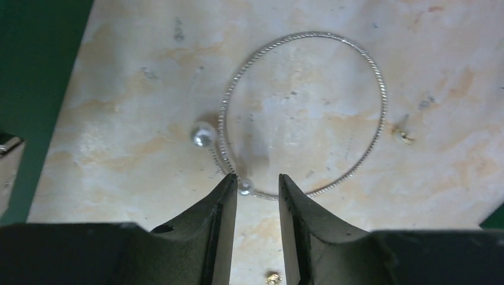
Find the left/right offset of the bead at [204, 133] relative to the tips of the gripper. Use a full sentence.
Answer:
The lateral offset of the bead at [204, 133] from the gripper fingertips is 3 cm to the left.
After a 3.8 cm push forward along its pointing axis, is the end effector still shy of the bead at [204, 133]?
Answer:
No
